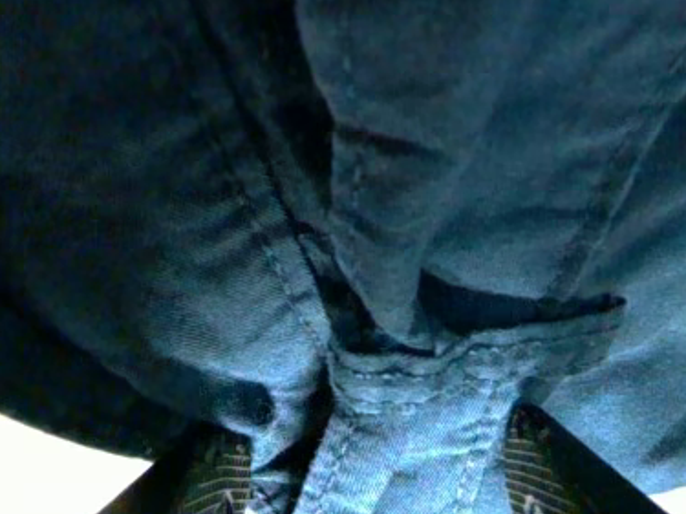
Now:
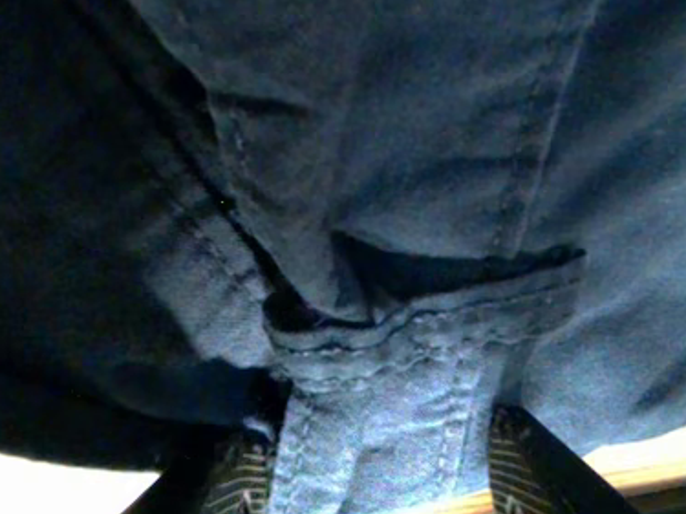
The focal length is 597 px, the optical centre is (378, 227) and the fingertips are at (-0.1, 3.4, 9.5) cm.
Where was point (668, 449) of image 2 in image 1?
[676, 504]
